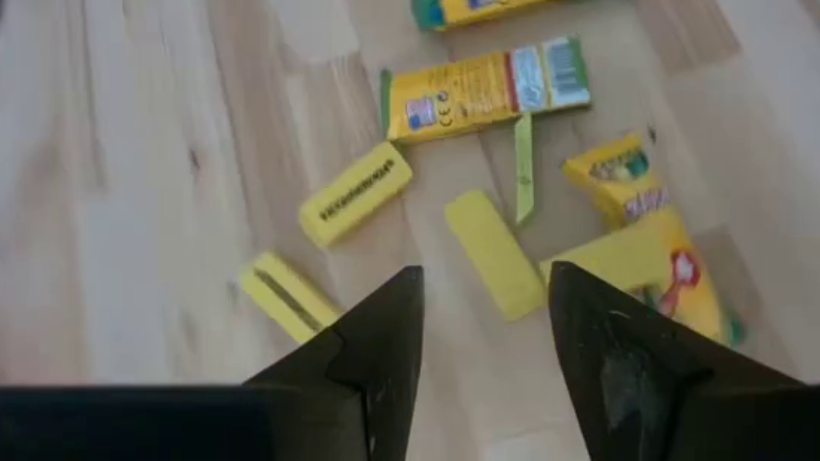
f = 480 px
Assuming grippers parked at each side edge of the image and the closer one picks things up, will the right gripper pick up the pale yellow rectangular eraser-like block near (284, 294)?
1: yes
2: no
2: no
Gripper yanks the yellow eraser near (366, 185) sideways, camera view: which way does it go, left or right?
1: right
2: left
1: right
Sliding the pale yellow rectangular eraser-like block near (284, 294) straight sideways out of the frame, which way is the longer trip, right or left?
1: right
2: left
1: right
